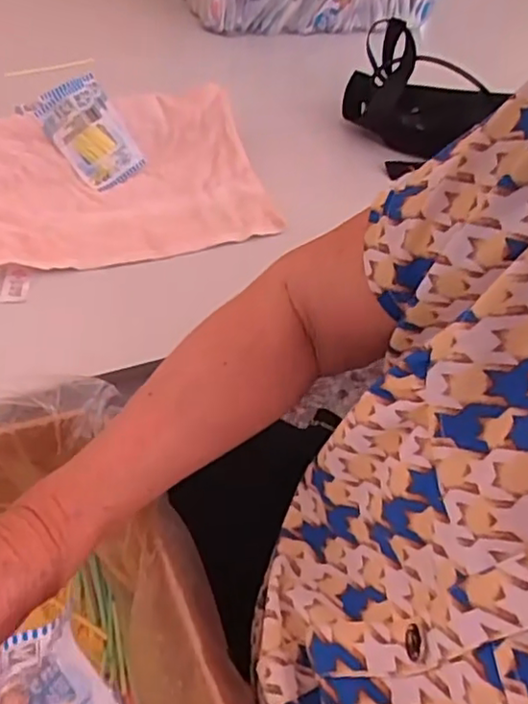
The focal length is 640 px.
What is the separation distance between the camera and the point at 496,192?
0.875ft

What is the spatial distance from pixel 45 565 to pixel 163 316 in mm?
272

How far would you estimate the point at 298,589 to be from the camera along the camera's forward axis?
34.3cm

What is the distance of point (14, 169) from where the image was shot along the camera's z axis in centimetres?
59.0

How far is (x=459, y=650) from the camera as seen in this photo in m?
0.263

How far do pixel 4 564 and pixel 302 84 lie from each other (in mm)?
909

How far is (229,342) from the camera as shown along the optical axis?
14.83 inches

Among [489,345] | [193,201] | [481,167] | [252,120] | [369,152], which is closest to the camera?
[489,345]

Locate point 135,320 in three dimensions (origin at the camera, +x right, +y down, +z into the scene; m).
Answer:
(-0.110, -0.028, 0.540)

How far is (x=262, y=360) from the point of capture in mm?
369

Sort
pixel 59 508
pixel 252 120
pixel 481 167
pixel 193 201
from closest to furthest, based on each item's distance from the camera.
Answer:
pixel 481 167, pixel 59 508, pixel 193 201, pixel 252 120

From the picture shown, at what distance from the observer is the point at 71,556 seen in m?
0.324

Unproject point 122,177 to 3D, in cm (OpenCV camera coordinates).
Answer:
(-14.5, -17.9, 63.5)

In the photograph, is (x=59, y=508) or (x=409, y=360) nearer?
(x=409, y=360)

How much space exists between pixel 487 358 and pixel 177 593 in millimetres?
215

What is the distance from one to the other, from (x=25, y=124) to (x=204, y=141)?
183 mm

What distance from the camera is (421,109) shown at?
709mm

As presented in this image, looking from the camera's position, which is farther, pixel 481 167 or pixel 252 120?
pixel 252 120

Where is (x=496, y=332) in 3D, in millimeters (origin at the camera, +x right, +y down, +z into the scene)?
(89, -8, 256)

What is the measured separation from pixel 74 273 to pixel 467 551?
392 millimetres

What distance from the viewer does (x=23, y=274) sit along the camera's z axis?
521mm

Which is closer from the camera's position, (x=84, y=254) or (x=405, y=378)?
(x=405, y=378)

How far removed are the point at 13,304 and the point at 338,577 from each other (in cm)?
33.0
